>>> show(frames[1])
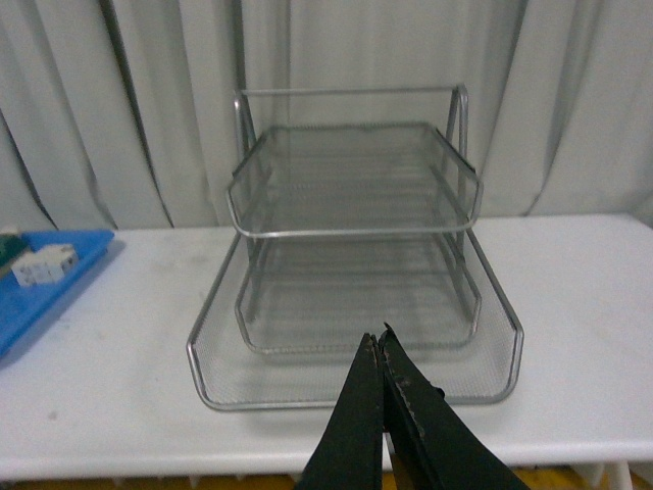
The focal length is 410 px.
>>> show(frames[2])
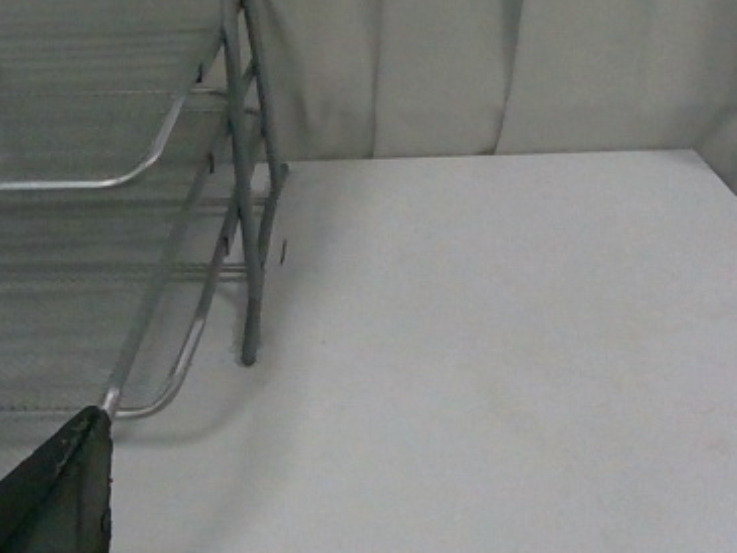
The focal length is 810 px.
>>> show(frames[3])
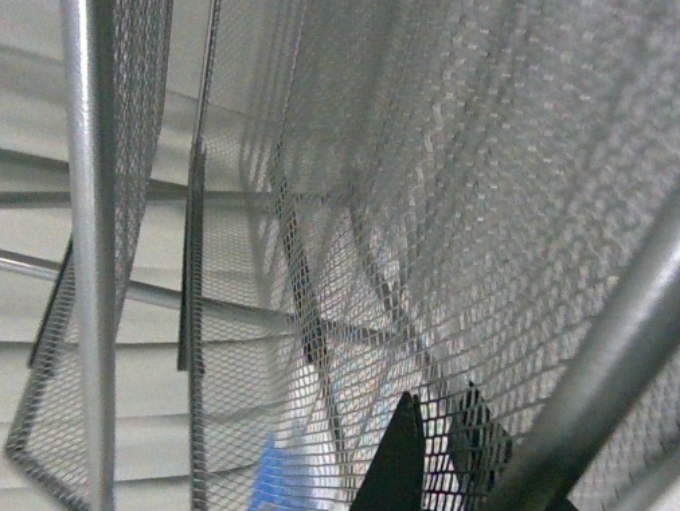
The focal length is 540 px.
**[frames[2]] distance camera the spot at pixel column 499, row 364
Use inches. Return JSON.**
{"value_in": 20.4}

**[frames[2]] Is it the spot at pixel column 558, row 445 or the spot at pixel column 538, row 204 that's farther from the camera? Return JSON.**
{"value": "spot at pixel column 538, row 204"}

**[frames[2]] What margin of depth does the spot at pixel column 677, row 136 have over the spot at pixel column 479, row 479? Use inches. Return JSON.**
{"value_in": 12.5}

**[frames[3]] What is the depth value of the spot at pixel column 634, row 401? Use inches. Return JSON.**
{"value_in": 3.6}

